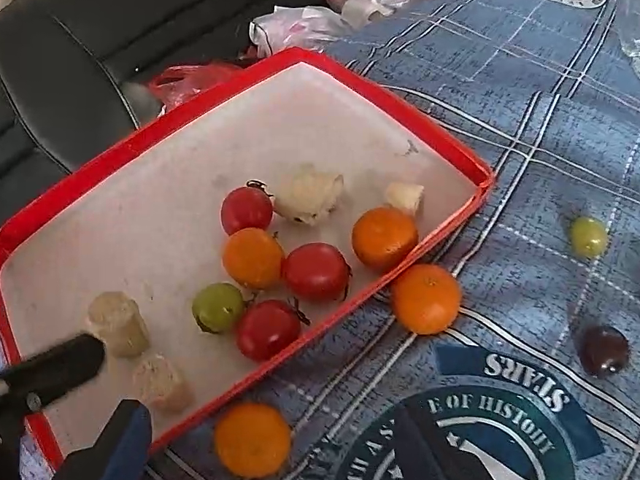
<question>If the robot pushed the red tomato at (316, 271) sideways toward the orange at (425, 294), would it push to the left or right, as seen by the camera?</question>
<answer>right</answer>
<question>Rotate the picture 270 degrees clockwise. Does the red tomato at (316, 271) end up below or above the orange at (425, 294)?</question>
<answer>below</answer>
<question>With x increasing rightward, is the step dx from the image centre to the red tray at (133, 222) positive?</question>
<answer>no</answer>
